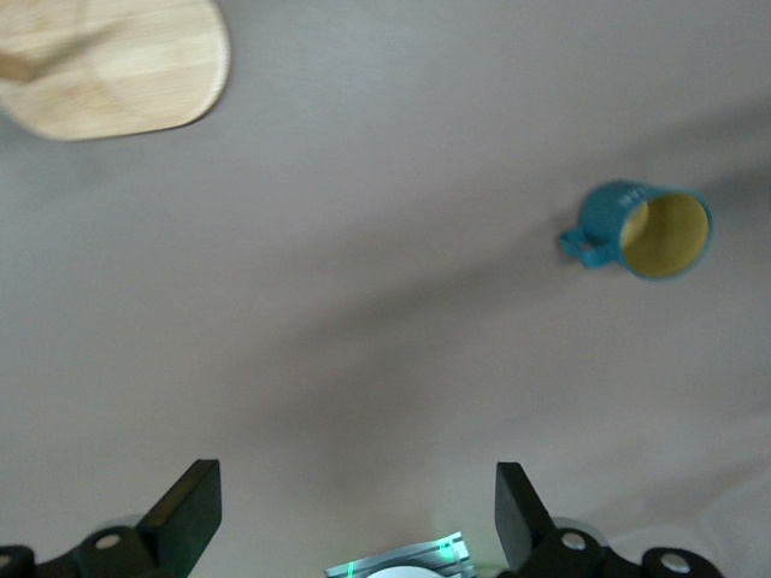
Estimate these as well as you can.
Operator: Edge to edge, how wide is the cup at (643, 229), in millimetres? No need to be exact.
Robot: Approx. 79 mm
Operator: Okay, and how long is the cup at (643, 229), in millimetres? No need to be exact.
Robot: Approx. 118 mm
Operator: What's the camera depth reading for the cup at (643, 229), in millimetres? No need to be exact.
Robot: Approx. 470 mm
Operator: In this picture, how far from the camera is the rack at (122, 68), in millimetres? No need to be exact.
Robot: Approx. 421 mm
